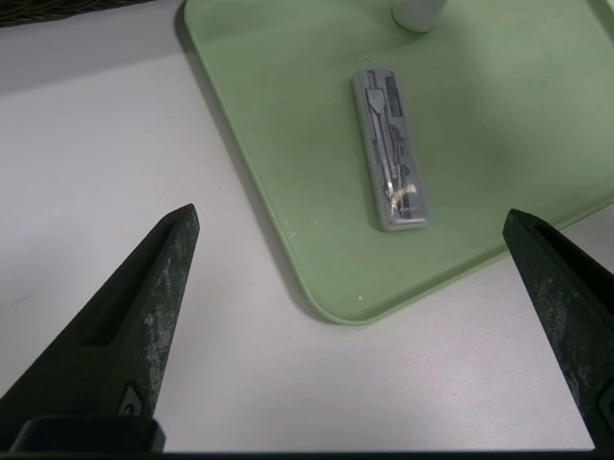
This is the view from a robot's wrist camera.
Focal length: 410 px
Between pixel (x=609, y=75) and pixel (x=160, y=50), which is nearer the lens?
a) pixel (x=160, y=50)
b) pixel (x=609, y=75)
a)
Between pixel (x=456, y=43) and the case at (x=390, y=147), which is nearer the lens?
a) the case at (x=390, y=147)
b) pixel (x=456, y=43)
a)
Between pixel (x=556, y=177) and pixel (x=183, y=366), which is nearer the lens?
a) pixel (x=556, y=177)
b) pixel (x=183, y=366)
b)
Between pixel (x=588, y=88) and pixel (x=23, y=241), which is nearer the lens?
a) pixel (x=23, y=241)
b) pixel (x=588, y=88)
a)
